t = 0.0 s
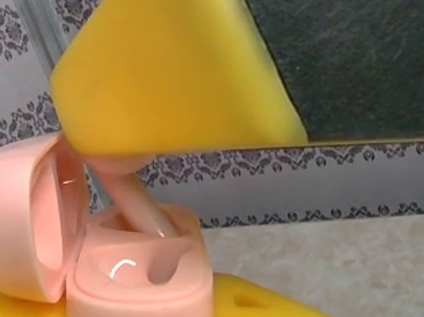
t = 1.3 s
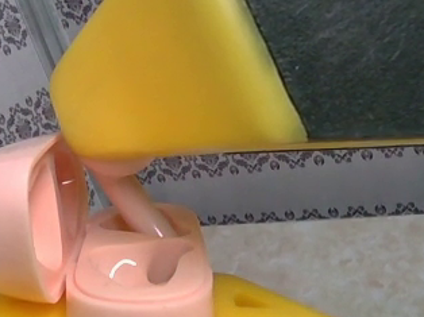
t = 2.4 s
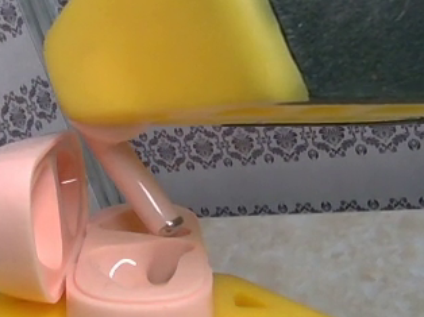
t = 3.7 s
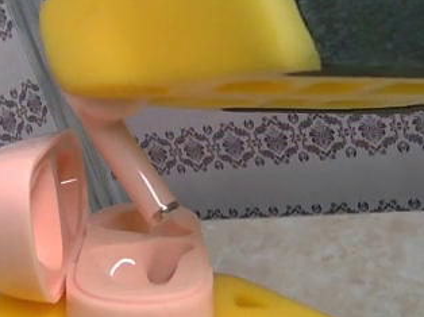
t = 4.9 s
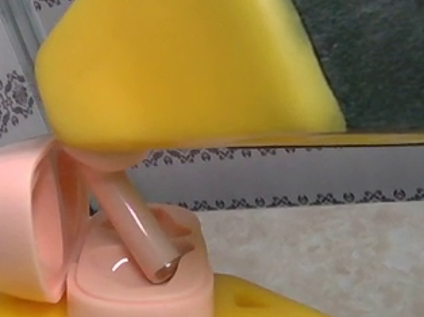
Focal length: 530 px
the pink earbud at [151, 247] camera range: 0.072 m
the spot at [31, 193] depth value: 0.069 m
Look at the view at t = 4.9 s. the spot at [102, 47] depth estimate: 0.066 m
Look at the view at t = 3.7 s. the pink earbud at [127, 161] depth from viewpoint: 0.082 m
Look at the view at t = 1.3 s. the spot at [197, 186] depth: 0.799 m
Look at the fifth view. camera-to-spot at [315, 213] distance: 0.646 m
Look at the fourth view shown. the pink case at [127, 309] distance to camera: 0.068 m
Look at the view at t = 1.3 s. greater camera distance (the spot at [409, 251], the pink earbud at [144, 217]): the spot at [409, 251]
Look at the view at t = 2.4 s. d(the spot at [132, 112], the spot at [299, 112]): 0.023 m
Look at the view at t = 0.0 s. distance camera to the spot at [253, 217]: 0.792 m
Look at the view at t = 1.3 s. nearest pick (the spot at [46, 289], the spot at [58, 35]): the spot at [46, 289]
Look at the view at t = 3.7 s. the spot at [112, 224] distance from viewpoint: 0.090 m
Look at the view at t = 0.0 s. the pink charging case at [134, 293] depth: 0.067 m
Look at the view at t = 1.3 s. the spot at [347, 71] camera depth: 0.068 m
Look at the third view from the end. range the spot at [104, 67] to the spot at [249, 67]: 0.023 m
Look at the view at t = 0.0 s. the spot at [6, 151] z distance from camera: 0.076 m
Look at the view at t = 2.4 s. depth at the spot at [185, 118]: 0.077 m
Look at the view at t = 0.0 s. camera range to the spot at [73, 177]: 0.092 m
